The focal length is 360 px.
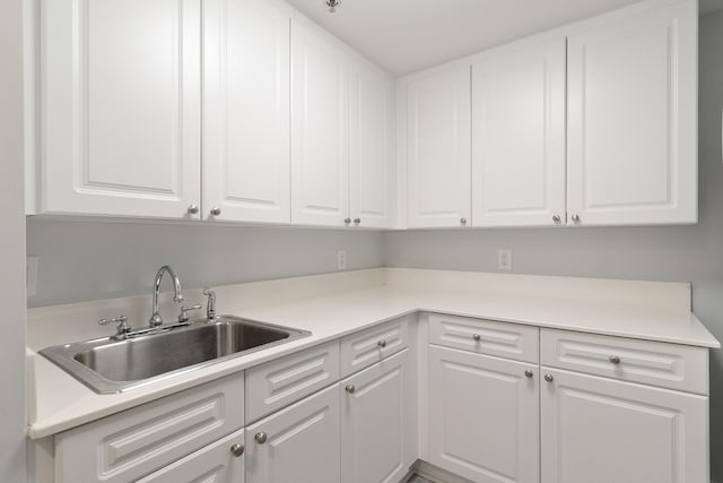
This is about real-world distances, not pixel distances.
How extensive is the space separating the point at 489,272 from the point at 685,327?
39.3 inches

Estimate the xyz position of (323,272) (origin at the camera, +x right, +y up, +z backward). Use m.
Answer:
(-0.23, -0.19, -2.25)

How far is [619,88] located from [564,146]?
0.32 m

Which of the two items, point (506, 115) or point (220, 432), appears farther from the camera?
point (506, 115)

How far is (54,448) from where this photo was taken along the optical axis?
72cm

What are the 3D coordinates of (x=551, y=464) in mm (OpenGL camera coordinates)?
(791, -925, -1508)

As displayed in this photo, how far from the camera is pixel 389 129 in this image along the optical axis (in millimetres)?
2314

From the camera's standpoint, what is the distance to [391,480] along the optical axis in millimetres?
1661

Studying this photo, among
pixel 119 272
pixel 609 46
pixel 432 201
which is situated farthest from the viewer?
pixel 432 201

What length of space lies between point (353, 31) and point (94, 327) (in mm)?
1728

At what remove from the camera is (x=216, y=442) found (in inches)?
38.3

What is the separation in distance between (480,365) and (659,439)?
25.8 inches

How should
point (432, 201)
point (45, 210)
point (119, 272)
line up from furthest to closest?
point (432, 201)
point (119, 272)
point (45, 210)

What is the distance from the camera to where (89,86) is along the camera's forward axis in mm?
1008

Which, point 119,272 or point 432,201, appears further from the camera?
point 432,201

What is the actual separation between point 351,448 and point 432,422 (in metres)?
0.56

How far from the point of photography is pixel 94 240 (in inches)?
51.3

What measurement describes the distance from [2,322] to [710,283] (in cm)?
254

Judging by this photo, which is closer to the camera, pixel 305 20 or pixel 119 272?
pixel 119 272

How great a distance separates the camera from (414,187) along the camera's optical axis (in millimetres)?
2289

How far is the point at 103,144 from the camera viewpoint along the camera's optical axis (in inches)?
41.0

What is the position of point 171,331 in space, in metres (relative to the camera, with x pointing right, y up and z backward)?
(-0.72, -0.34, -1.36)

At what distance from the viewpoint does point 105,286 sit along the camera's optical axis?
1329 millimetres
